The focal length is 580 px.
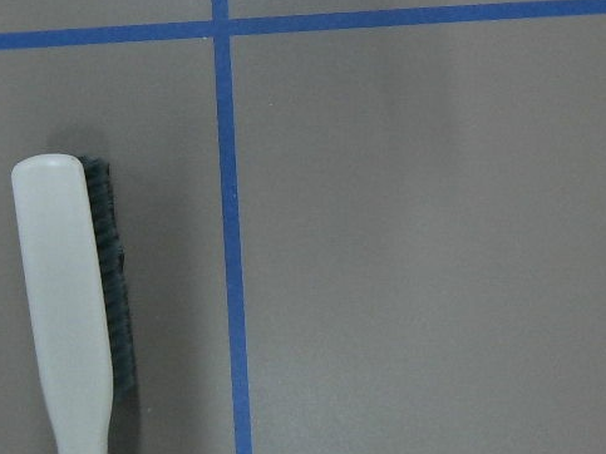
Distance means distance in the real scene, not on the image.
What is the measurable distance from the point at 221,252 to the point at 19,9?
0.195m

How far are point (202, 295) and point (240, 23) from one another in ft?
0.551

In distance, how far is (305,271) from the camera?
0.355 m

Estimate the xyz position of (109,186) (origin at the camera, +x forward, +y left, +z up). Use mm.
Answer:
(351, 118, 25)

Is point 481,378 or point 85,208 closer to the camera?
point 85,208

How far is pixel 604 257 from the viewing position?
357mm

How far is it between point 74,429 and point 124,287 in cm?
8.6

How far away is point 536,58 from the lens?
0.353 metres

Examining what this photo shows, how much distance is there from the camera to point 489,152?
1.163ft

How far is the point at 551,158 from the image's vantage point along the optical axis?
35.5 centimetres

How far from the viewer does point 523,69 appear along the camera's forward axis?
35.3 centimetres

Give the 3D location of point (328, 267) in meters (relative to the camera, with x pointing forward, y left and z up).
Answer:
(0.355, -0.015, -0.025)

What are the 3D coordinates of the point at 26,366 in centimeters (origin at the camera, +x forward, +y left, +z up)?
(35.4, 16.9, -8.5)

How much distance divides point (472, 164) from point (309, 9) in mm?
138

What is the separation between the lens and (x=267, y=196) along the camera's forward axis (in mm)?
353

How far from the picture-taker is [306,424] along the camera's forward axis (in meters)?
0.358

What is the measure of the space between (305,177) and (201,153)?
0.065 m

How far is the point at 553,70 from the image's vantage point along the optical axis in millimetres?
353

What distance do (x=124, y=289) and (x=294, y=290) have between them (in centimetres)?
10.3

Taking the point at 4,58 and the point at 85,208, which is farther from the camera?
the point at 4,58
